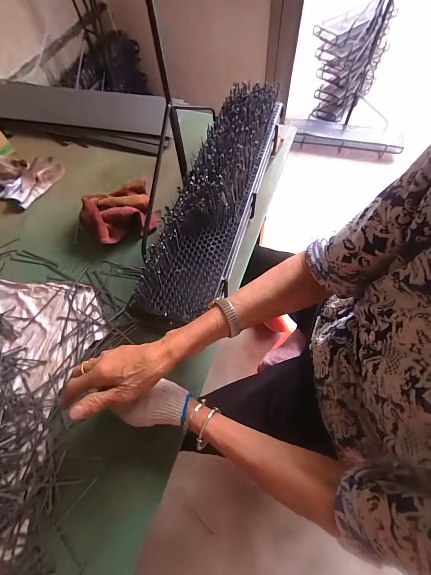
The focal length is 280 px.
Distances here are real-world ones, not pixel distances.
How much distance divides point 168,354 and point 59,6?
64.28 inches

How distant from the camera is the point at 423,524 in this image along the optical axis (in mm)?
224

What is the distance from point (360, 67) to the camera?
1.676 m

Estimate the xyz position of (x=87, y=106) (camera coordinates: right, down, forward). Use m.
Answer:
(-0.405, -0.569, 0.881)

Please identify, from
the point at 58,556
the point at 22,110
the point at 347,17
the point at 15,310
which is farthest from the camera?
the point at 347,17

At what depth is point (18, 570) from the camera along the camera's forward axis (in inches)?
15.58

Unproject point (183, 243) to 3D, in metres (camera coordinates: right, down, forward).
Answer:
(-0.059, -0.082, 0.517)

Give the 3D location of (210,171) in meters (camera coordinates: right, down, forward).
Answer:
(-0.010, -0.224, 0.543)

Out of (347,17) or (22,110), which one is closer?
(22,110)

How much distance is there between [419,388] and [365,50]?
2.062m

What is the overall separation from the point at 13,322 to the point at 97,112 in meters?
0.720

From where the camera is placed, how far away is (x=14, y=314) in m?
0.569

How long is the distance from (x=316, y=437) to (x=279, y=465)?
0.225 m

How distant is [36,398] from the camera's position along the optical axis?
1.617ft

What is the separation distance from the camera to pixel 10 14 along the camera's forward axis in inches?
40.12

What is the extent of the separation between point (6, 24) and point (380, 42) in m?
1.954

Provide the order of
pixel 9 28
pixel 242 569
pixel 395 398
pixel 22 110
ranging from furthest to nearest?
pixel 9 28 > pixel 22 110 > pixel 242 569 > pixel 395 398

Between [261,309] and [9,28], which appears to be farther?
[9,28]

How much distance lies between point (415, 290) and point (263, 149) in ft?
1.632

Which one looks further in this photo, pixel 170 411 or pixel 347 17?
pixel 347 17

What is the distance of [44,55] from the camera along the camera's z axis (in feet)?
4.143

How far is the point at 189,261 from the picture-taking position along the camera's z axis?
0.498 meters

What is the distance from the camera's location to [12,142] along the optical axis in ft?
2.578
